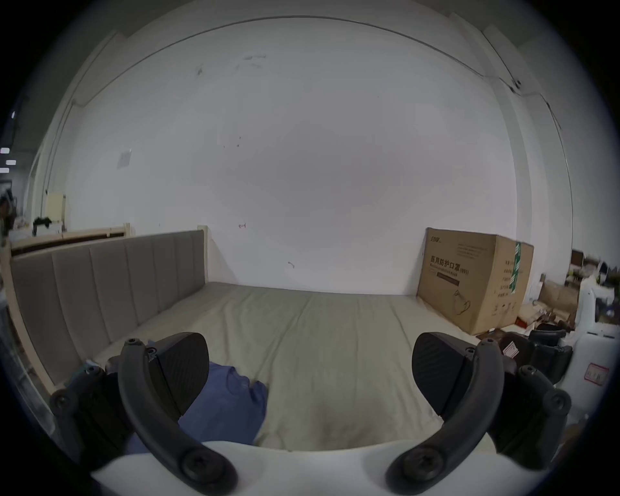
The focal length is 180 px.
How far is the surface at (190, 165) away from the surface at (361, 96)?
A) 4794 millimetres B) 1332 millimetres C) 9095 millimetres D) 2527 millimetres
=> B
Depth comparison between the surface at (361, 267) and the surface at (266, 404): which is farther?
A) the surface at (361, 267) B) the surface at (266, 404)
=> A
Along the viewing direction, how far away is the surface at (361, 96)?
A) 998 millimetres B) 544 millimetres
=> A
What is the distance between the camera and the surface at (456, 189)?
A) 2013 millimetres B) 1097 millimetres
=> B
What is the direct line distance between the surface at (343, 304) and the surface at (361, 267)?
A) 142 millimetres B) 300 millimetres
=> B
